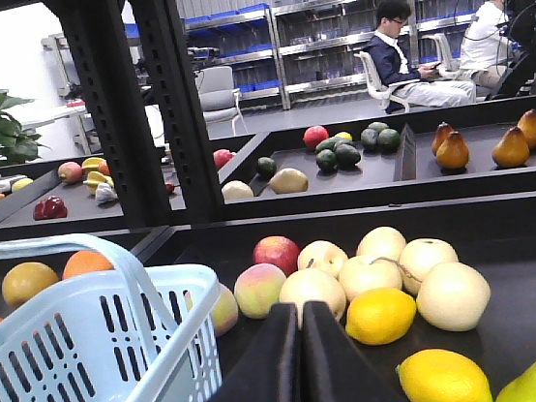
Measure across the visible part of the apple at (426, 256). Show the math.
Actual size ≈ 7.9 cm
Edge pixels: (402, 277), (445, 241)
Size in the image = √((445 - 402)² + (277 - 241)²) = 56 px
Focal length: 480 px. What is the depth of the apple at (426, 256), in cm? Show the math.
Depth = focal length × actual size / size in the image = 480 × 7.9 / 56 = 67.7 cm
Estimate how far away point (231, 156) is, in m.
1.427
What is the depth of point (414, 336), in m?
0.576
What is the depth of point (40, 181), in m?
1.640
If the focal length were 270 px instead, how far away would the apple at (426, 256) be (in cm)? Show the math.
Depth = focal length × actual size / size in the image = 270 × 7.9 / 56 = 38.1 cm
